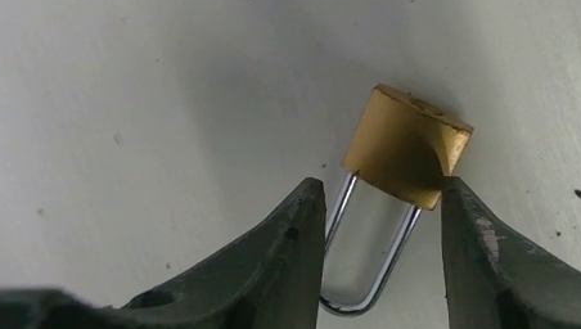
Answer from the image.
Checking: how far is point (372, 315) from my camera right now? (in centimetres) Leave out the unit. 17.9
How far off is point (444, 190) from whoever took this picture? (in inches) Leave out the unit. 5.6
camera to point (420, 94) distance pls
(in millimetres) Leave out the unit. 157
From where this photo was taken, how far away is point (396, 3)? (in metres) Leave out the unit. 0.153
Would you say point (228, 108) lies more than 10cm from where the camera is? yes
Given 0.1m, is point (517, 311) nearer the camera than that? yes
